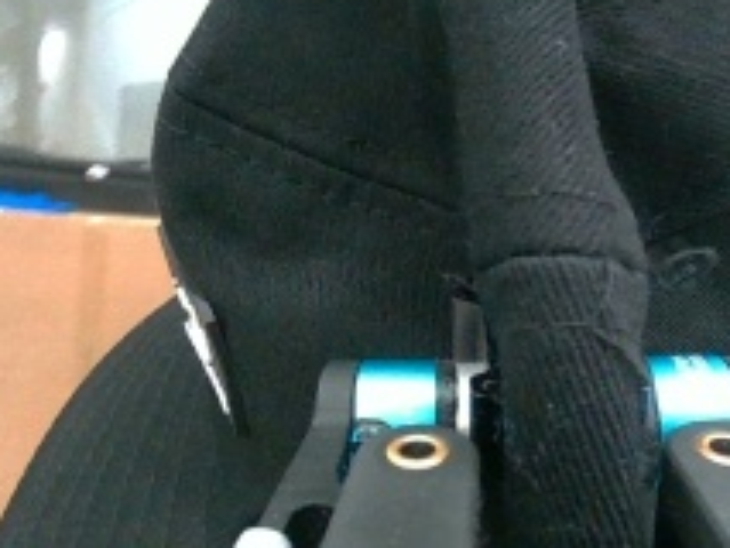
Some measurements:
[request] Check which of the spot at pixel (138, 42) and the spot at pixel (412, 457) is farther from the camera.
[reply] The spot at pixel (138, 42).
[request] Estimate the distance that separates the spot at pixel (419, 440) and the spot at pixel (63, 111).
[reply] 2563 millimeters.
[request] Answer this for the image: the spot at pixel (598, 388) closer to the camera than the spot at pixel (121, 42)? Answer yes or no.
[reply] Yes.
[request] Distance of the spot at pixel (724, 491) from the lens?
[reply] 63 millimeters.
